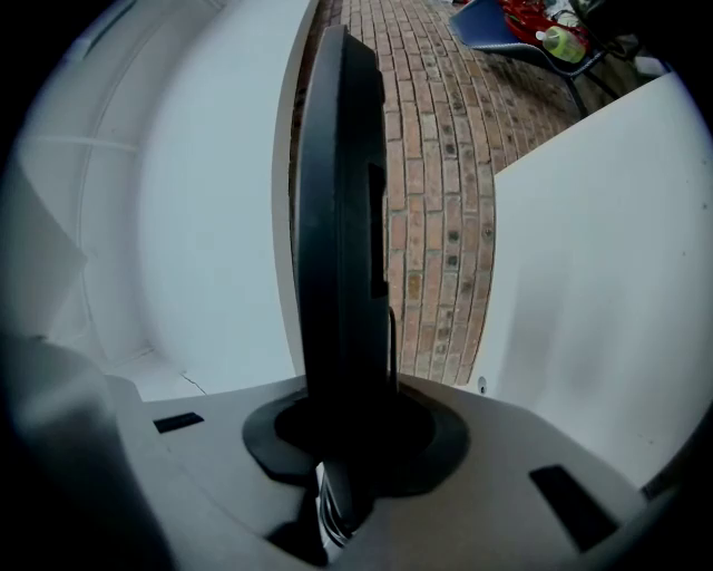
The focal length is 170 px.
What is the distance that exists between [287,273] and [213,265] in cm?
34.0

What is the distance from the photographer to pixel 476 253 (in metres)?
0.56

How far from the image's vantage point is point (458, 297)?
0.61 m

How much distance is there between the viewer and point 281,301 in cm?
56.8

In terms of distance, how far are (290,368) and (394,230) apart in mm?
676

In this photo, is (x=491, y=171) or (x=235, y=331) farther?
(x=235, y=331)

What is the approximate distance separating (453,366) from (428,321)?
10.57 inches

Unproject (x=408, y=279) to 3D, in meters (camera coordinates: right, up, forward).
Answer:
(0.192, 0.029, 0.638)

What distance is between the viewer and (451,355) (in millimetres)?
669

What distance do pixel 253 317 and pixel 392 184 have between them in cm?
72.4

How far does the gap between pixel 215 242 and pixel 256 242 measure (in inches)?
9.22

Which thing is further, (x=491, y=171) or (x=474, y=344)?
(x=474, y=344)

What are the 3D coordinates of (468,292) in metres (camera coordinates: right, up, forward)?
(0.431, -0.022, 0.600)

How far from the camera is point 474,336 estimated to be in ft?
2.07

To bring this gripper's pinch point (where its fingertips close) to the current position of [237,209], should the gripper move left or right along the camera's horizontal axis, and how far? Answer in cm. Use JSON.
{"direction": "left", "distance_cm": 42.3}

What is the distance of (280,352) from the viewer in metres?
0.61

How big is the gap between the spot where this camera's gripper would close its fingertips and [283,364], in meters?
0.65

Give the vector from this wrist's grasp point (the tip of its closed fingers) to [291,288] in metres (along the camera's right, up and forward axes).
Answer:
(-0.257, 0.048, 0.544)

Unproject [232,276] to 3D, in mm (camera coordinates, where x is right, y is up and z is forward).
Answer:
(-485, 42, 572)

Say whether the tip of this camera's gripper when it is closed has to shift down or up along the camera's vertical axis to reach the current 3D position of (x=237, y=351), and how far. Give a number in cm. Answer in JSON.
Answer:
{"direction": "down", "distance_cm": 24.6}

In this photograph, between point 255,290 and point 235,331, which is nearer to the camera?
point 255,290

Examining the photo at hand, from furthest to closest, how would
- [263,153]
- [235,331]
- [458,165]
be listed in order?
1. [235,331]
2. [458,165]
3. [263,153]

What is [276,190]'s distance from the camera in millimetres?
514

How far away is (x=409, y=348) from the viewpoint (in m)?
0.70

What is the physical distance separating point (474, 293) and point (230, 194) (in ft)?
3.30

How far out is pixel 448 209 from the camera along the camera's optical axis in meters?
0.55

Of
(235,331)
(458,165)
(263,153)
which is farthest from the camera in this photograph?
(235,331)
